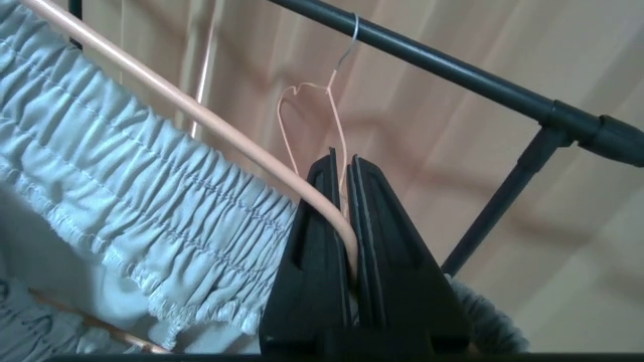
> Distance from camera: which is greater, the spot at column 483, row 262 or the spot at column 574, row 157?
the spot at column 483, row 262
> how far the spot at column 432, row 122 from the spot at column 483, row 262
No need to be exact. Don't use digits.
thirty-one centimetres
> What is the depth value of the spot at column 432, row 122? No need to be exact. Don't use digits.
fifty-five centimetres
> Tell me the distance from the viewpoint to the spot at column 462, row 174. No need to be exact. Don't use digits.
fifty-seven centimetres
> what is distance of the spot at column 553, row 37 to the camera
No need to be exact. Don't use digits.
forty-four centimetres
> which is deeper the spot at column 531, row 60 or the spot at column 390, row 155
the spot at column 390, row 155
